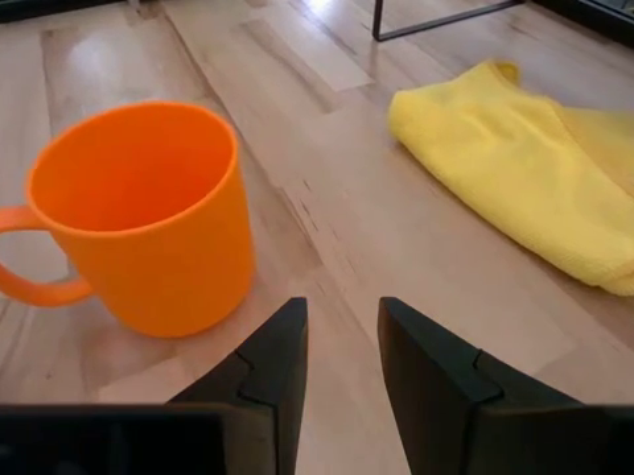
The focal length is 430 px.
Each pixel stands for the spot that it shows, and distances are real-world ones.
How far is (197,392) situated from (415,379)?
1.65 inches

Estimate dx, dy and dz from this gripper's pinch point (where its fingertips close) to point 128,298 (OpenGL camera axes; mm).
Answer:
(-89, -7, -73)

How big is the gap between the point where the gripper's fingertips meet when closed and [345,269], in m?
0.143

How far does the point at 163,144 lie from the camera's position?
0.210m

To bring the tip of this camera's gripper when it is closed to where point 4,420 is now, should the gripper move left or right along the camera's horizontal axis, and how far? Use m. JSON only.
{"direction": "left", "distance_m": 0.034}

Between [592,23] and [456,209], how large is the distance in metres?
0.330

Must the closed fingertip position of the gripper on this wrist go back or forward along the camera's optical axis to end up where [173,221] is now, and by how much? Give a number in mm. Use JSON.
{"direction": "forward", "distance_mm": 45}

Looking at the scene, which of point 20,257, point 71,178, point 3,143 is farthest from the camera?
point 3,143

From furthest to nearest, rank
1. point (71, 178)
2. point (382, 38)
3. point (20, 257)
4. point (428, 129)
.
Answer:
1. point (382, 38)
2. point (428, 129)
3. point (20, 257)
4. point (71, 178)

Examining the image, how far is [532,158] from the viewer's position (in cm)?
26.7

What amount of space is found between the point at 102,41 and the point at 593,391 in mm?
514

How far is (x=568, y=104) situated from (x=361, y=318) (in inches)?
10.93

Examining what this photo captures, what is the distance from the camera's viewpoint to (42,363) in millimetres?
214

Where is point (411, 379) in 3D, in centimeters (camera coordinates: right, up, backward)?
(1.8, -2.8, -8.4)

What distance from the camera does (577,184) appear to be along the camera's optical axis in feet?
0.816

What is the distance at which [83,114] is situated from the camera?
0.359m

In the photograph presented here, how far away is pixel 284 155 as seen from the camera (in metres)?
0.322

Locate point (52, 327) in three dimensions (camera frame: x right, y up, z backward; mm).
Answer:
(-143, -49, -227)

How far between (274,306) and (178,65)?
0.955ft

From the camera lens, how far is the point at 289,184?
0.301m

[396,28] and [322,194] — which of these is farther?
[396,28]

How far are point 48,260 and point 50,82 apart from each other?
226mm

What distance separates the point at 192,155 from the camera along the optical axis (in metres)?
0.211

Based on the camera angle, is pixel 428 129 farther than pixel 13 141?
No

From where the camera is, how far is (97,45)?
0.440 metres

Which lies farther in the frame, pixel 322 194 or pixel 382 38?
pixel 382 38

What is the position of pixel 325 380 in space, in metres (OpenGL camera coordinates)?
(0.004, -0.070, -0.208)
